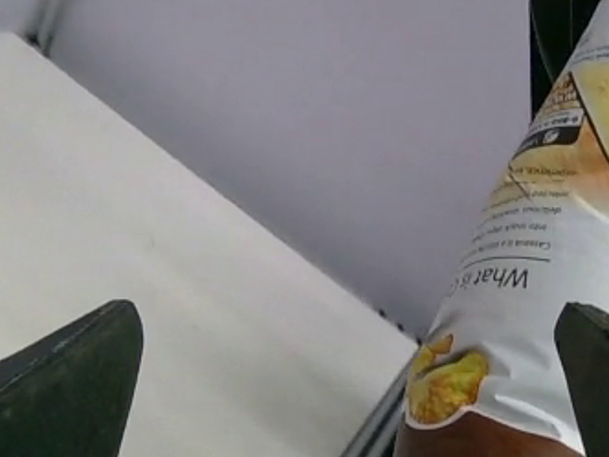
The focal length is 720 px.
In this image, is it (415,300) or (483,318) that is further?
(415,300)

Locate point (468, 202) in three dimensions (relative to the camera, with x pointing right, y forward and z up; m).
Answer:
(0.207, 0.886, 0.032)

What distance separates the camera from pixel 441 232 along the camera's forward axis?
0.912 meters

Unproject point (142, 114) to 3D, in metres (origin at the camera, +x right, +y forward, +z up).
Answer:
(-0.233, 1.058, 0.165)

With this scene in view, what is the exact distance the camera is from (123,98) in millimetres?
1064

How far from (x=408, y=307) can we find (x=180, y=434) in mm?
447

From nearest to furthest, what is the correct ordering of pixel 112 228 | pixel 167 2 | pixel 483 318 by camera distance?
pixel 483 318 < pixel 112 228 < pixel 167 2

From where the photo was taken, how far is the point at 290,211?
998 mm

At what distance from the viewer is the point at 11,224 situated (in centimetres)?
70.2

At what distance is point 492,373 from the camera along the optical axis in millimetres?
205

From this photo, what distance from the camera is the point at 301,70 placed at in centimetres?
93.3

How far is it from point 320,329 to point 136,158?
31.9cm

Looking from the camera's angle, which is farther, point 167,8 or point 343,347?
point 167,8

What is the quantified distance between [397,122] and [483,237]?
66.3cm

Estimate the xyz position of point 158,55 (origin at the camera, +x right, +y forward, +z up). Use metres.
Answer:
(-0.202, 1.018, 0.241)

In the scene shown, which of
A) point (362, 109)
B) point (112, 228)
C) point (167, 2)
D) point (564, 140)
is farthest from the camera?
point (167, 2)

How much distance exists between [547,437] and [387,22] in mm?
743

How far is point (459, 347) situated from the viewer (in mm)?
219

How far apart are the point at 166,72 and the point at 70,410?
0.950 m

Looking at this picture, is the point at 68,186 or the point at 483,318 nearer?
the point at 483,318

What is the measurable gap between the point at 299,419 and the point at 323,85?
0.443 metres

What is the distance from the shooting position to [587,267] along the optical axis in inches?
8.47

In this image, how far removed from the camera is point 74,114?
926mm
